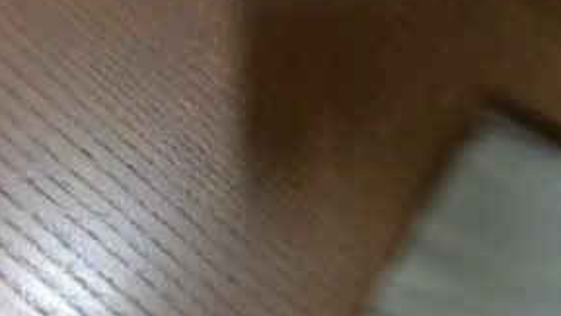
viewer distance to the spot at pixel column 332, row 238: 8.1 in.
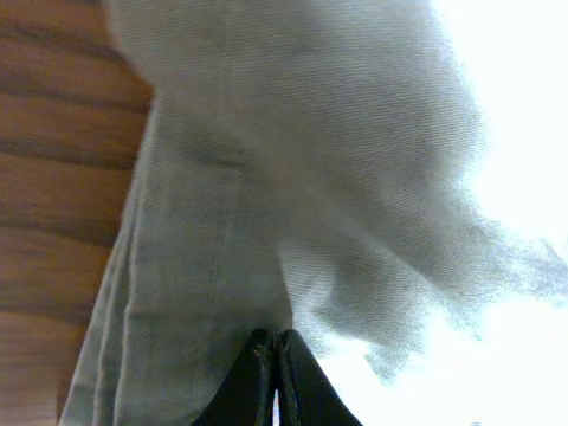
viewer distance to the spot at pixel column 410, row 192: 4.0 in.
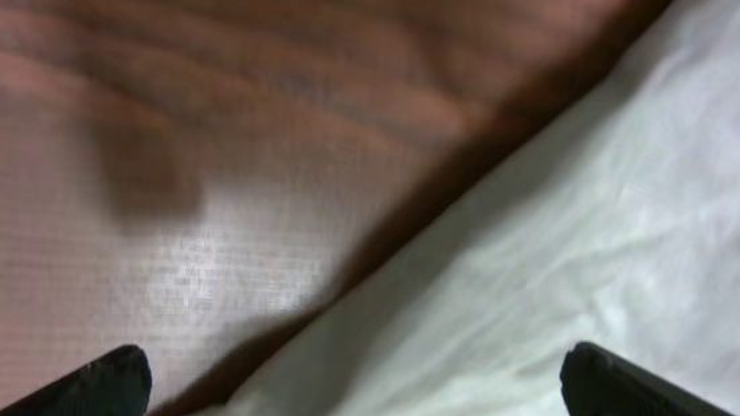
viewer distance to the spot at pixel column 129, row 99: 4.9 in.
